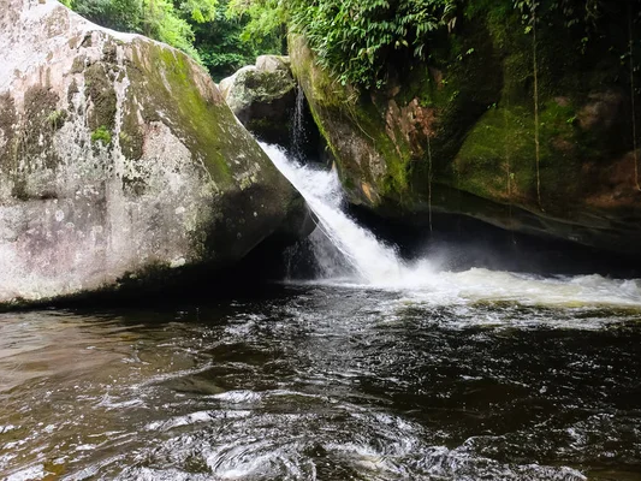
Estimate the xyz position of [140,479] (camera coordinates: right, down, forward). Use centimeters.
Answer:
(-86, 114, 222)

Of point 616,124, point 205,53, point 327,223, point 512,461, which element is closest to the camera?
point 512,461

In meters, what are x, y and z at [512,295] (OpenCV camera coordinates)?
(2.84, 0.81, 6.80)

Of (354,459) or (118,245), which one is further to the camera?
(118,245)

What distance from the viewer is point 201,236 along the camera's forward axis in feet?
21.8

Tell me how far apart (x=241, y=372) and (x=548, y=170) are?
4.71 m

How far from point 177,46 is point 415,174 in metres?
17.9

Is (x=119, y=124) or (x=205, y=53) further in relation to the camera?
(x=205, y=53)

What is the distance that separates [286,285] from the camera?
872cm

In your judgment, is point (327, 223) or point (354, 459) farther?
point (327, 223)

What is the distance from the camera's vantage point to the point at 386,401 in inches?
122

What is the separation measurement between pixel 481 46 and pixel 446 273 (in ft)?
15.1

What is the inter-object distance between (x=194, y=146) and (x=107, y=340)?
3207 mm

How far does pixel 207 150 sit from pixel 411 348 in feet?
14.3

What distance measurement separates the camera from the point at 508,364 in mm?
3742

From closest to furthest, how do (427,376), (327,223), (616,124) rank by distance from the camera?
(427,376) < (616,124) < (327,223)

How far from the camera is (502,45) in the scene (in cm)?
597

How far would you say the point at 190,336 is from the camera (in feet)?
16.1

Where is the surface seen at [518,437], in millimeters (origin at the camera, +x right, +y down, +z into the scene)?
(1100, 1090, 2551)

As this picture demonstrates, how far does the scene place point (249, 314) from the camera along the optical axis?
6006mm

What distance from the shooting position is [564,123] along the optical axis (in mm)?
5641

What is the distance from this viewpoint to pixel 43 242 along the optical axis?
6442mm

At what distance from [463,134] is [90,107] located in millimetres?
5419
